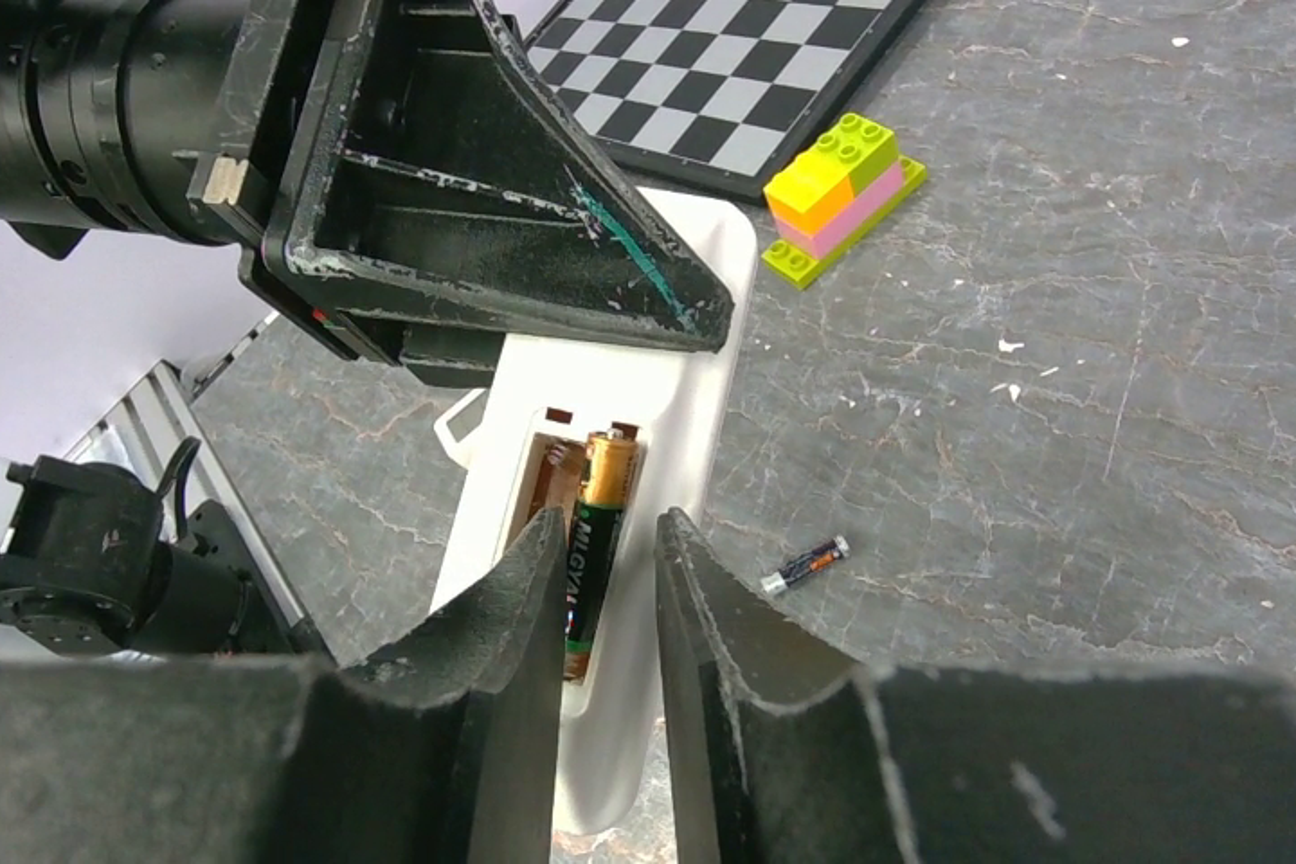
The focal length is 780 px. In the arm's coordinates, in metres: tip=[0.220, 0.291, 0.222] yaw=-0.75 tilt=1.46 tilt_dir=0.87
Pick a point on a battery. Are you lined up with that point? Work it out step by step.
Battery: at (605, 486)
Spot straight below the gripper: (612, 522)
Error right in the image ~ 0.003 m
Error up in the image ~ 0.003 m
Image right, in the arm's axes = (cos(yaw), sin(yaw)) = (cos(-0.75), sin(-0.75)) = (0.732, -0.682)
Image up, in the arm's axes = (-sin(yaw), cos(yaw)) = (0.682, 0.732)
Move = error right * image right + error up * image up = 0.003 * (0.732, -0.682) + 0.003 * (0.682, 0.732) = (0.004, 0.000) m
Target = tip + move = (0.220, 0.291) + (0.004, 0.000) = (0.224, 0.291) m
Distance to move = sqrt(0.004**2 + 0.000**2) = 0.004 m
Lined up (within 0.02 m)? 0.004 < 0.02, so yes
